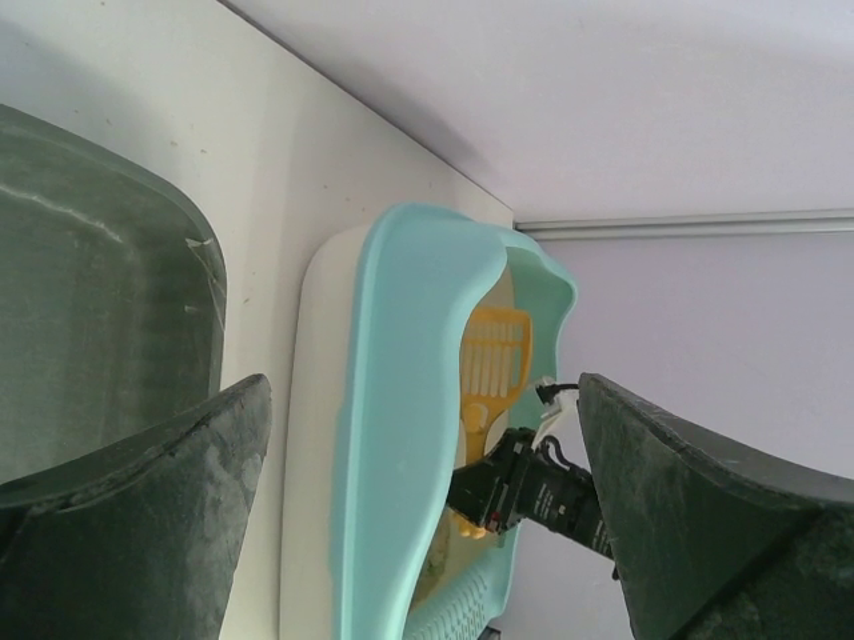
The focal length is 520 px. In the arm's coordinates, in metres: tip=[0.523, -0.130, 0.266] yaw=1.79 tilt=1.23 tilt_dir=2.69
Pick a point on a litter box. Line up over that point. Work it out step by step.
Litter box: at (392, 287)
Spot straight below the gripper: (19, 348)
Offset right in the image ≈ 0.199 m
Offset up in the image ≈ 0.033 m
Image right, in the arm's axes = (cos(yaw), sin(yaw)) = (cos(1.79), sin(1.79)) = (-0.217, 0.976)
Image up, in the arm's axes = (-sin(yaw), cos(yaw)) = (-0.976, -0.217)
Move = offset right * image right + offset up * image up = 0.199 * (-0.217, 0.976) + 0.033 * (-0.976, -0.217) = (-0.075, 0.187) m
Goal = tip + move = (0.523, -0.130) + (-0.075, 0.187) = (0.448, 0.057) m
Length of the move = sqrt((-0.075)^2 + 0.187^2) = 0.201 m
Lined up before the move (within 0.02 m)? 0.201 >= 0.02, so no
